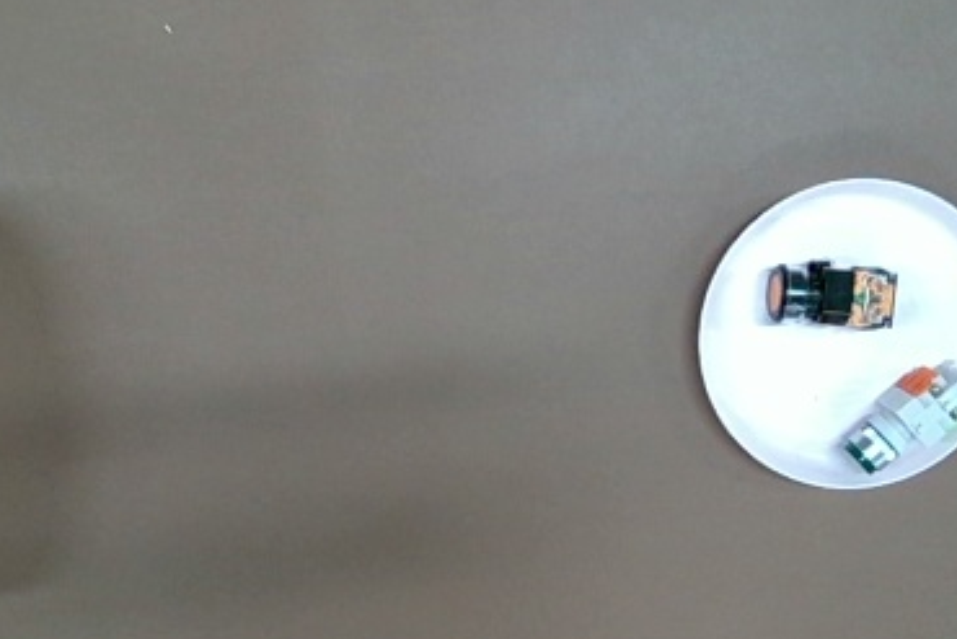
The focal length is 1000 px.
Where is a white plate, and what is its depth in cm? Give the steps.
Position in the image: (790, 386)
Endpoints: (856, 179), (856, 487)
Apparent size = 487 − 179 = 308 px
Physical size ≈ 18.4 cm
Depth = focal length × physical size / apparent size = 1000 × 18.4 / 308 = 59.7 cm
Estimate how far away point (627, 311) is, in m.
0.611
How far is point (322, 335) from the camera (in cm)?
61.9
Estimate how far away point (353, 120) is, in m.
0.596
